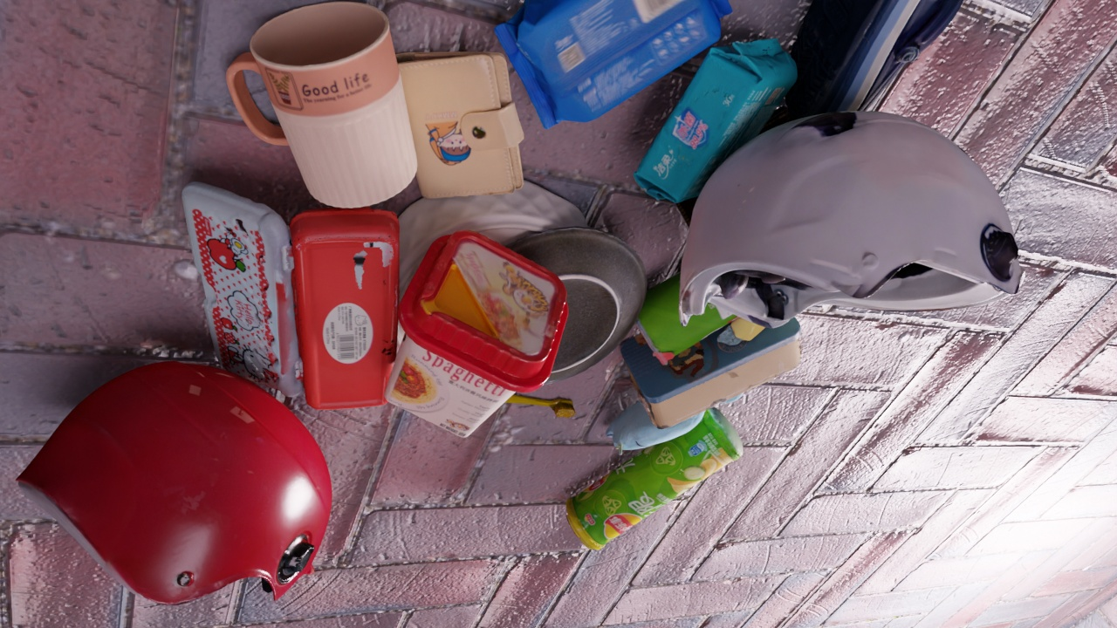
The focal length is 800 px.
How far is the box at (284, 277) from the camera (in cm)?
60.7
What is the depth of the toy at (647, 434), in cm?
86.2
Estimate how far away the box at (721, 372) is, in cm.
81.2
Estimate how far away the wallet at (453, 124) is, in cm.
57.7
